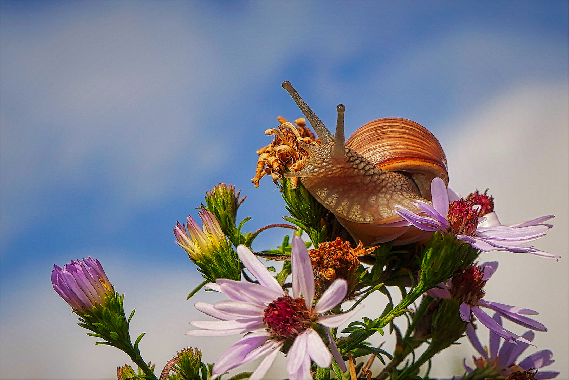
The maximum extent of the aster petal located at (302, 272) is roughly 1.4 centimeters.
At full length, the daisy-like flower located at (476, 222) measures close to 3.7 centimeters.
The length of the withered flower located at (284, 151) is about 2.1 centimeters.
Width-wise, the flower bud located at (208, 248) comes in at 1.0 centimeters.
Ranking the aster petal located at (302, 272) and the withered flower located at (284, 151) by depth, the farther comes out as the withered flower.
